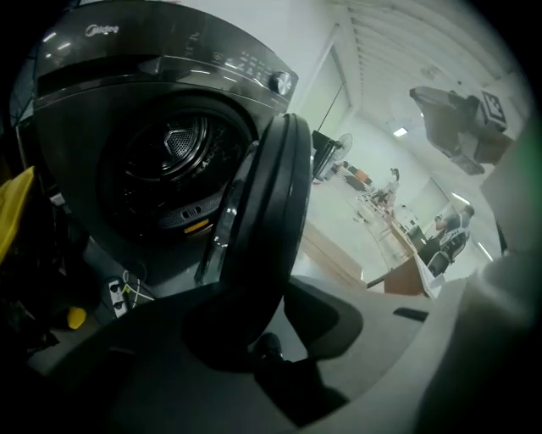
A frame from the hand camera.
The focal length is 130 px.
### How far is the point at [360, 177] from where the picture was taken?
512 centimetres

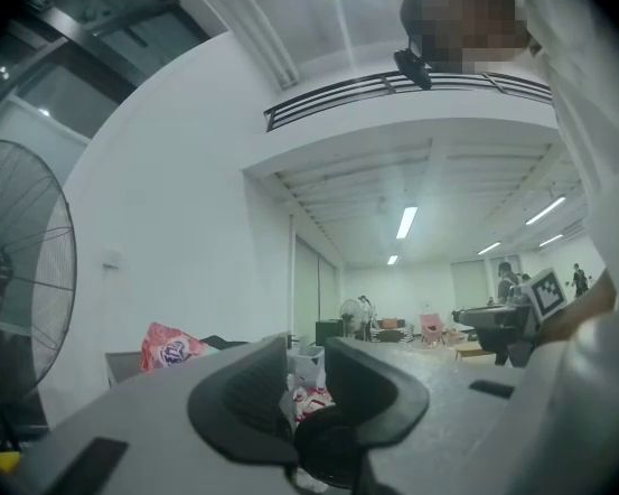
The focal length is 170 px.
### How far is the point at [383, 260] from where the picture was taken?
611 centimetres

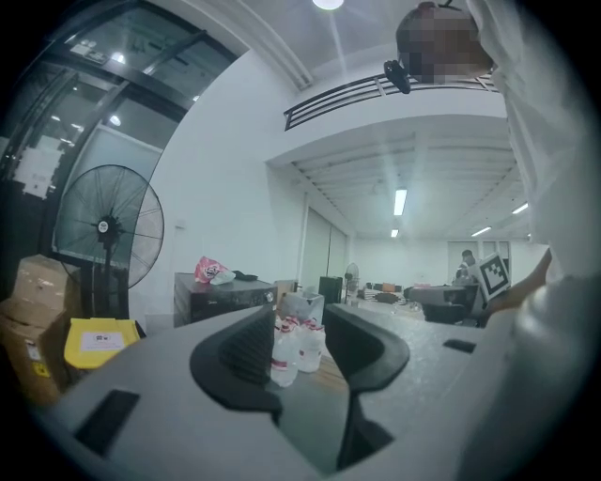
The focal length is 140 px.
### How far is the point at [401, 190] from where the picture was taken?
197 centimetres

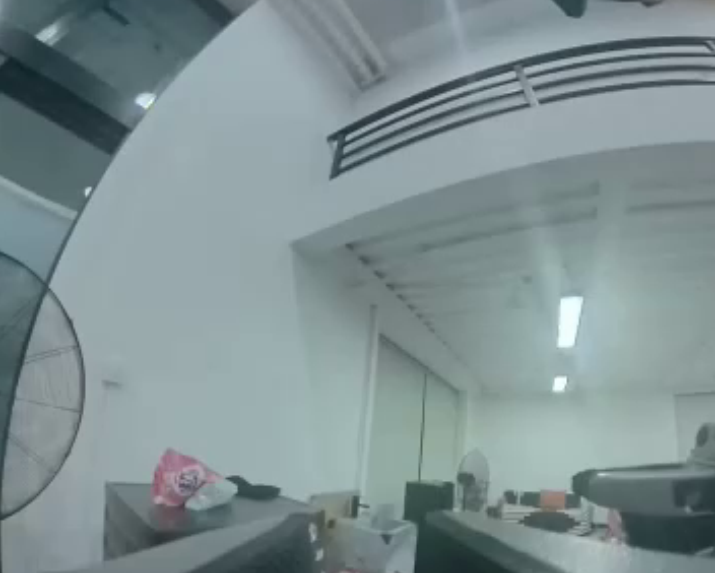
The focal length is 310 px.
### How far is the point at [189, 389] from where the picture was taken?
135 centimetres

